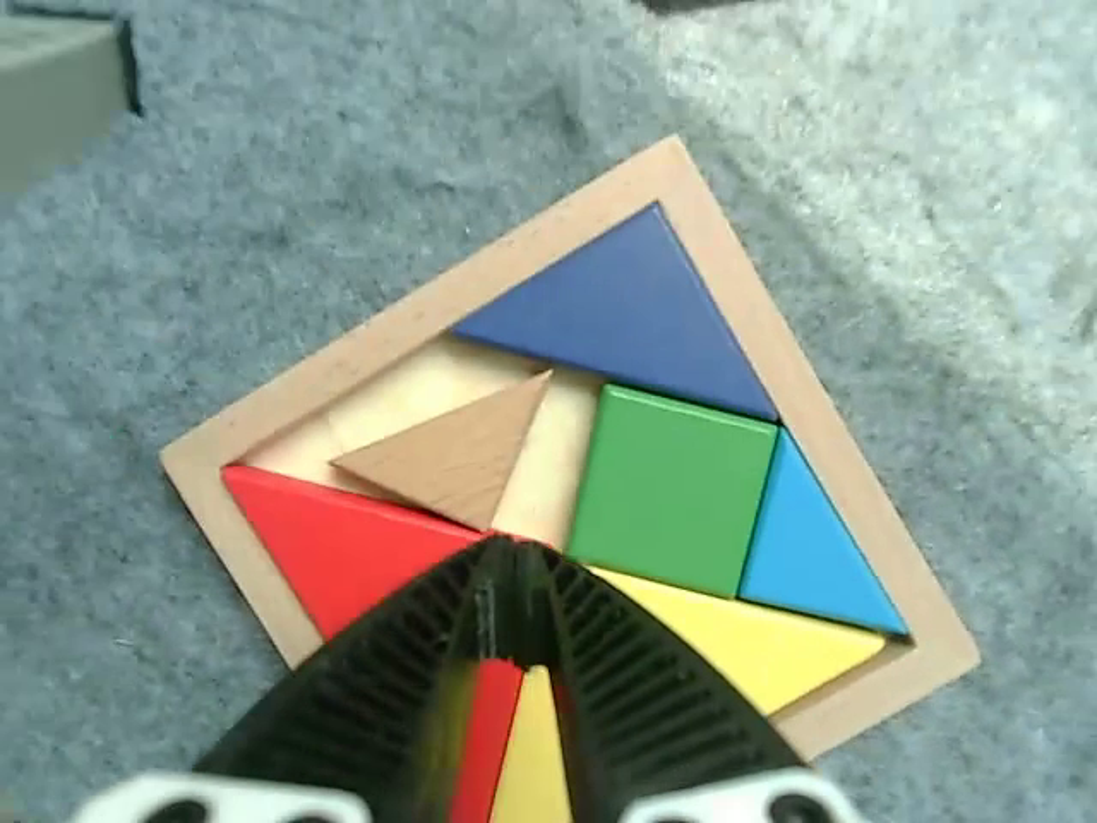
Does a tool sliding straight from the green square to the plain wood triangle located at (448, 463) move toward the image's right edge?
no
If this picture were rotated 180 degrees, would the dark blue triangle located at (623, 309) end up to the right or left of the light blue triangle located at (806, 564)?
right
After rotating the picture half a turn, is the plain wood triangle located at (448, 463) on the right or left of the green square?
right
If the dark blue triangle located at (623, 309) were shoved sideways into the light blue triangle located at (806, 564), which side of the dark blue triangle located at (623, 309) would take the hit, right or left, as the camera sees it?
right
